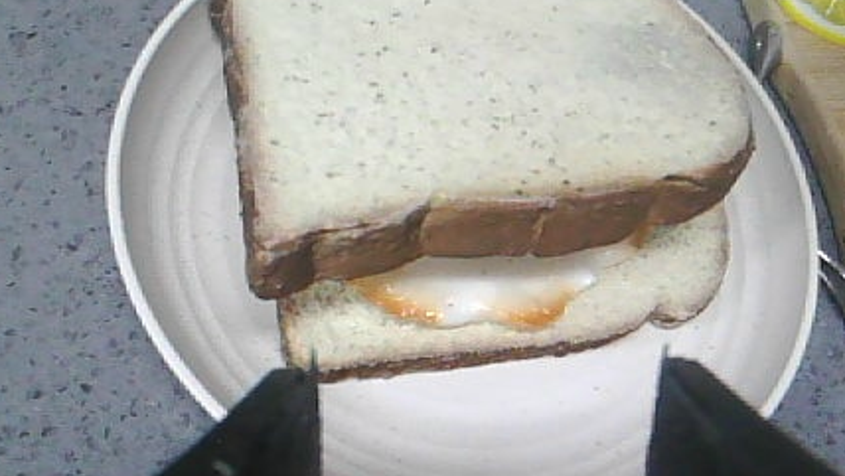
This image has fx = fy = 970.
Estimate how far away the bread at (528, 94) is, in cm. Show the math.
True size ≈ 14.0 cm
Opposite edges: (235, 136), (736, 66)
Apparent size = √((736 - 235)² + (136 - 66)²) = 506 px
Distance = focal length · true size / apparent size = 970 · 14.0 / 506 = 26.8 cm
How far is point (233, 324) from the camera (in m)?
0.255
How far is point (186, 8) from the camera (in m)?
0.275
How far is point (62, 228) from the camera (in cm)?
26.5
